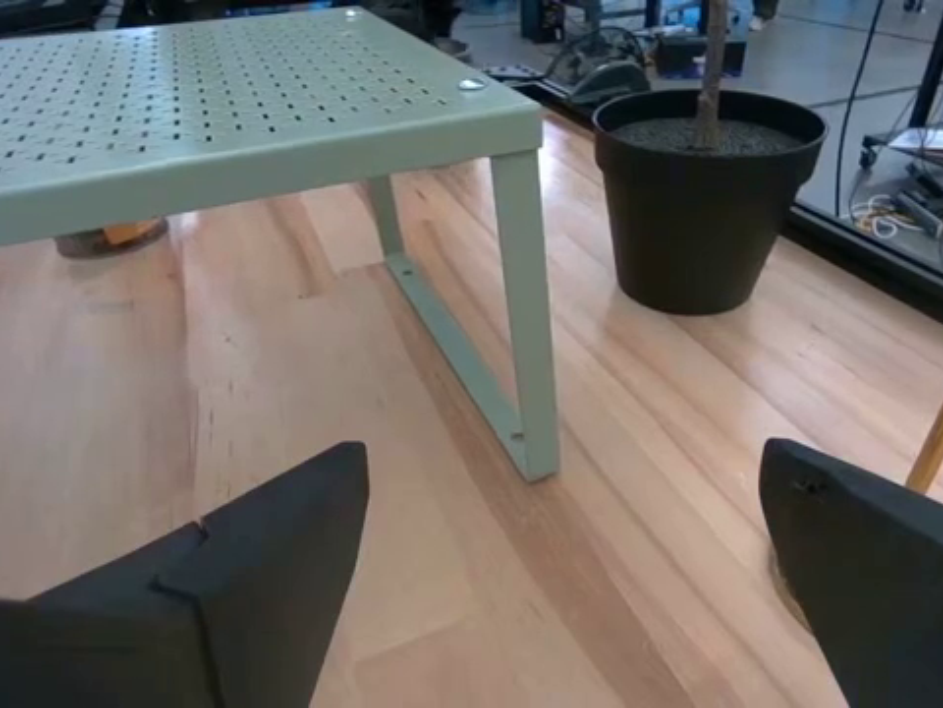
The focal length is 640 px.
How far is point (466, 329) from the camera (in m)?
0.361
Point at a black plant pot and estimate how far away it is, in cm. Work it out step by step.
Position in the image: (698, 205)
Endpoints: (608, 202), (792, 202)
Apparent size = 792 − 608 = 184 px
True size ≈ 9.3 cm
Distance from the camera = focal length × true size ÷ apparent size = 640 × 9.3 ÷ 184 = 32.3 cm
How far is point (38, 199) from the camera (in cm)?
14.1
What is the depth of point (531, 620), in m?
0.215
